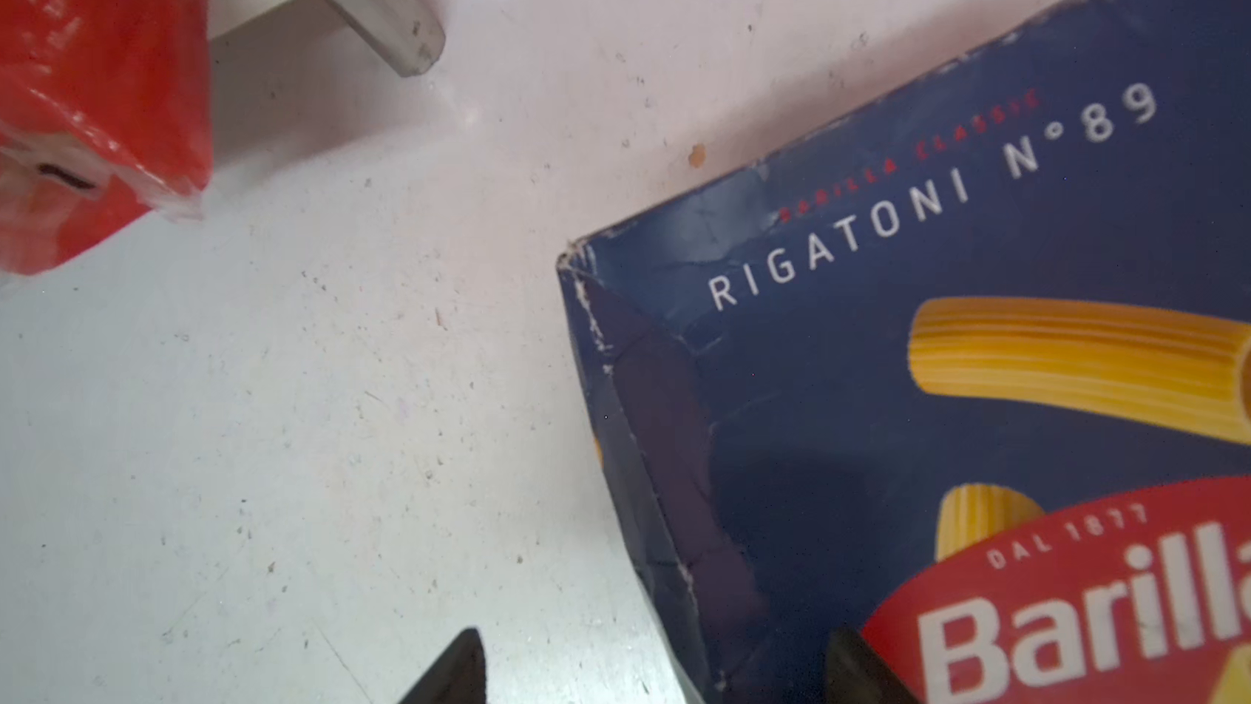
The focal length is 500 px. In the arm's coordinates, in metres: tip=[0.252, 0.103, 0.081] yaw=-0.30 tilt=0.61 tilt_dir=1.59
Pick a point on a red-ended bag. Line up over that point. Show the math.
Red-ended bag: pixel (81, 83)
Spot straight below the gripper: (648, 640)
Gap right in the picture ≈ -0.120 m
Gap up in the picture ≈ 0.111 m
Picture right, in the arm's axes = (cos(yaw), sin(yaw)) = (cos(-0.30), sin(-0.30)) = (0.955, -0.296)
Picture up, in the arm's axes = (-sin(yaw), cos(yaw)) = (0.296, 0.955)
Move = gap right × picture right + gap up × picture up = -0.120 × (0.955, -0.296) + 0.111 × (0.296, 0.955) = (-0.082, 0.142) m
New position = tip + move = (0.252, 0.103) + (-0.082, 0.142) = (0.170, 0.245) m
Distance to move = √((-0.082)² + 0.142²) = 0.164 m
Lined up already (within 0.02 m)? 0.164 ≥ 0.02, so no
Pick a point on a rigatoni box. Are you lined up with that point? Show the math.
Rigatoni box: pixel (1042, 252)
Spot straight below the gripper: (648, 640)
Gap right in the picture ≈ 0.075 m
Gap up in the picture ≈ 0.070 m
Picture right, in the arm's axes = (cos(yaw), sin(yaw)) = (cos(-0.30), sin(-0.30)) = (0.955, -0.296)
Picture up, in the arm's axes = (-sin(yaw), cos(yaw)) = (0.296, 0.955)
Move = gap right × picture right + gap up × picture up = 0.075 × (0.955, -0.296) + 0.070 × (0.296, 0.955) = (0.092, 0.045) m
New position = tip + move = (0.252, 0.103) + (0.092, 0.045) = (0.344, 0.148) m
Distance to move = √(0.092² + 0.045²) = 0.102 m
Lined up (within 0.02 m)? 0.102 ≥ 0.02, so no
